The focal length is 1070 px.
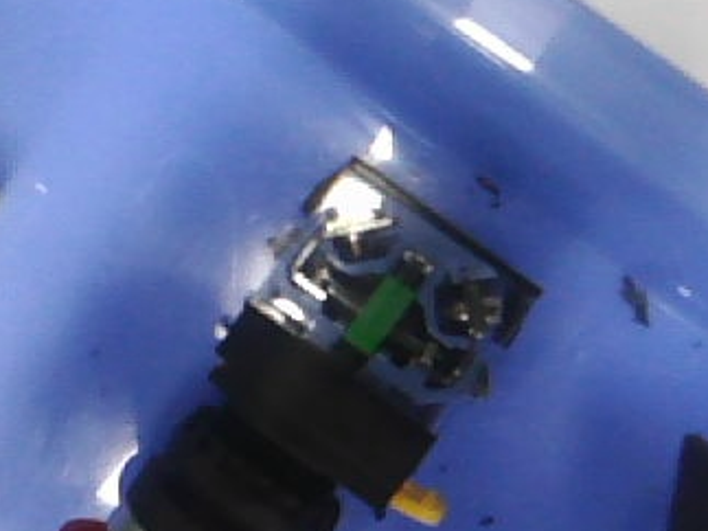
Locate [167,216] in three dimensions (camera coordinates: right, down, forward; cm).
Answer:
(-3.2, -0.8, 18.1)

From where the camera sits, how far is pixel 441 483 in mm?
180

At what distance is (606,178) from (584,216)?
0.01m

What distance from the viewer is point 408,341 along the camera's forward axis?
0.493ft

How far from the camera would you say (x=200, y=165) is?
0.18 metres

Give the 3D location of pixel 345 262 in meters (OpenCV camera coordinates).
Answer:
(-0.001, 0.000, 0.150)

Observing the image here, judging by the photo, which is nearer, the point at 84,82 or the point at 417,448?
the point at 417,448

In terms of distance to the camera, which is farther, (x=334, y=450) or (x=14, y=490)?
(x=14, y=490)

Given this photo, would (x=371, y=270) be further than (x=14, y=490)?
No

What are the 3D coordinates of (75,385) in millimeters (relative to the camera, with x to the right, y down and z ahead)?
(-48, 21, 183)

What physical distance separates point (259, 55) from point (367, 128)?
0.02 m

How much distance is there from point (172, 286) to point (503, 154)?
5.9cm

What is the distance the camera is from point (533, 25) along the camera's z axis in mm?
152

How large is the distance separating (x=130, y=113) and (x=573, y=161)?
0.07 meters

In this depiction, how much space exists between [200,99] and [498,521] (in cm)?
8.6

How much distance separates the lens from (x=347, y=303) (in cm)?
15.0

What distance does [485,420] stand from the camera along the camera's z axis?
0.589 feet

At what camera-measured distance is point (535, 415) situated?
0.589ft

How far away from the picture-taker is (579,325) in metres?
0.18

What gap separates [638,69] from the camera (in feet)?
0.49

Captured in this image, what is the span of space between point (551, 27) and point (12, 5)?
0.298ft
